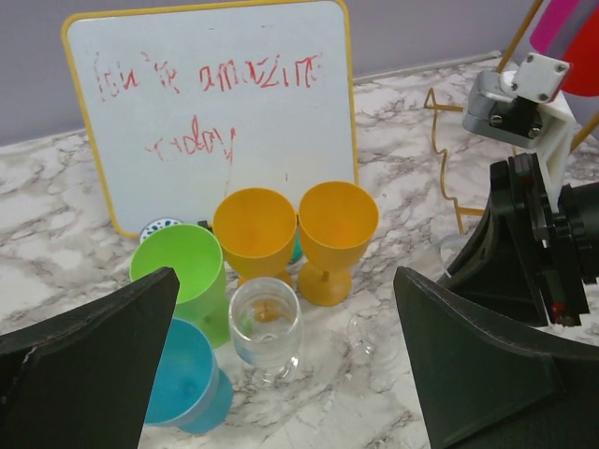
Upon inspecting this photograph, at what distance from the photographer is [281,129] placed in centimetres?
49.9

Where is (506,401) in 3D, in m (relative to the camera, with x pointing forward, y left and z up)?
(0.069, -0.039, -0.033)

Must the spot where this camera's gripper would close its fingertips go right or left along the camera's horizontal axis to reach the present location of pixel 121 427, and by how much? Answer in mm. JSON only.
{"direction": "left", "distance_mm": 45}

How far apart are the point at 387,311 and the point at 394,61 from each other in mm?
558

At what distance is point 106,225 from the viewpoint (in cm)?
54.6

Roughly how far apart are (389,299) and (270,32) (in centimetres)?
38.4

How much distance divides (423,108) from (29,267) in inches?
28.32

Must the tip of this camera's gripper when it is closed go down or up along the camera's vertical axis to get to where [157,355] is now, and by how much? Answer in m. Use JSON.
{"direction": "down", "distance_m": 0.026}

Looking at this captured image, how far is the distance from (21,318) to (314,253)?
39.6 cm

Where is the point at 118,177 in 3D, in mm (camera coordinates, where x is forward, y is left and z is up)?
(486, 245, 69)

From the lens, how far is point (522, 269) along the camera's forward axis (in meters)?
0.226

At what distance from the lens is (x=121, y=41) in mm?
440

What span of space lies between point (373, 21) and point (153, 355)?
736 millimetres

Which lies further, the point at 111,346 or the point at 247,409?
the point at 247,409

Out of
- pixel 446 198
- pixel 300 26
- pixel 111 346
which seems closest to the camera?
pixel 111 346

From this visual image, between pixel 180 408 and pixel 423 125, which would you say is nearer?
pixel 180 408

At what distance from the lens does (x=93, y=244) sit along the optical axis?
0.528 meters

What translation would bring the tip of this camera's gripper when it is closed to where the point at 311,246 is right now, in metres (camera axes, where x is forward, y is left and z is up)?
(0.215, -0.015, 0.002)

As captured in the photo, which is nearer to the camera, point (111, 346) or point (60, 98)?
point (111, 346)

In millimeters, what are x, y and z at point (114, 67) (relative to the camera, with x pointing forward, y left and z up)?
(447, 232, 199)

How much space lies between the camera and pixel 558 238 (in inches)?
7.71

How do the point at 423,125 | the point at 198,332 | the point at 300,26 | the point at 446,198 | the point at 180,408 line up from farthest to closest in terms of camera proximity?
the point at 423,125
the point at 446,198
the point at 300,26
the point at 180,408
the point at 198,332

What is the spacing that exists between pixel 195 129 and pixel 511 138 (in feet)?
1.290

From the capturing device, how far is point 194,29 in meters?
0.448

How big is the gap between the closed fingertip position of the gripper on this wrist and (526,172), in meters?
0.165

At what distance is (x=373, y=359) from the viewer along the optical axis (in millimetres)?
459

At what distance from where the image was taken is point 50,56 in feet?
1.801
